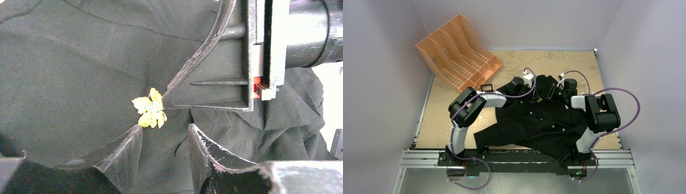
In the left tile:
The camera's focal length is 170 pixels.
<question>tcp to the brooch seen at (149, 112) along the approach axis, how far
[centimeters]</question>
<answer>Approximately 3 cm.</answer>
<question>aim check on the brooch seen at (149, 112), tolerance 4 cm</question>
<answer>Yes.</answer>
